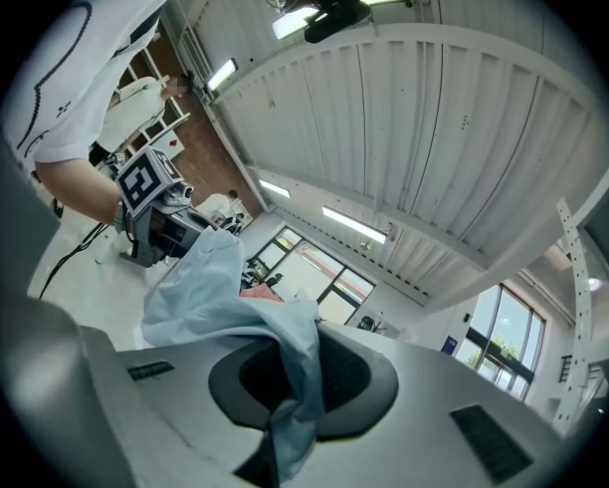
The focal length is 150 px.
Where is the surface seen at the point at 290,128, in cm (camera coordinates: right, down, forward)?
(-24.8, -188.4, 210.9)

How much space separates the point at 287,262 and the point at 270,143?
10.218ft

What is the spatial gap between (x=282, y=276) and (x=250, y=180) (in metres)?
2.98

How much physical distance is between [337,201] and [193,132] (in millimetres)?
3918

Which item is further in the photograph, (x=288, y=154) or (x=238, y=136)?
(x=238, y=136)

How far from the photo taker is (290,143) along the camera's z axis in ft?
7.85

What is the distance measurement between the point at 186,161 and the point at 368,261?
5.24m

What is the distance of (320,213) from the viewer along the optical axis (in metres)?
3.54

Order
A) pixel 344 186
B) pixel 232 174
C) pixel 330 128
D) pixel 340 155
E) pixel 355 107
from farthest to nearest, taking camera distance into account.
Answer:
pixel 232 174 > pixel 344 186 > pixel 340 155 > pixel 330 128 > pixel 355 107

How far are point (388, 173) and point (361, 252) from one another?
2221 millimetres

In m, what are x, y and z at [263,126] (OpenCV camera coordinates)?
(-0.823, -2.289, 2.464)

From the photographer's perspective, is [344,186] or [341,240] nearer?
[344,186]

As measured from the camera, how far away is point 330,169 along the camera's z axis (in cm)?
223.3

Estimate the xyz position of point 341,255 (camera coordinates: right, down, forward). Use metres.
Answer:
(0.975, 0.301, 3.846)

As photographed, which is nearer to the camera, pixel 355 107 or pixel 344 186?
pixel 355 107

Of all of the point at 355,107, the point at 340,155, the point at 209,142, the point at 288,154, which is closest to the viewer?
the point at 355,107

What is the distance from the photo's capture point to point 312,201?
3.39m

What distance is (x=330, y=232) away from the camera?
12.795ft

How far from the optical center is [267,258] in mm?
4612

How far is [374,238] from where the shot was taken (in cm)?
209.1

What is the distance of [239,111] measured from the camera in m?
2.43

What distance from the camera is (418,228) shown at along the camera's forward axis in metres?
1.60

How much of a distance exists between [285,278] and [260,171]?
2975 mm
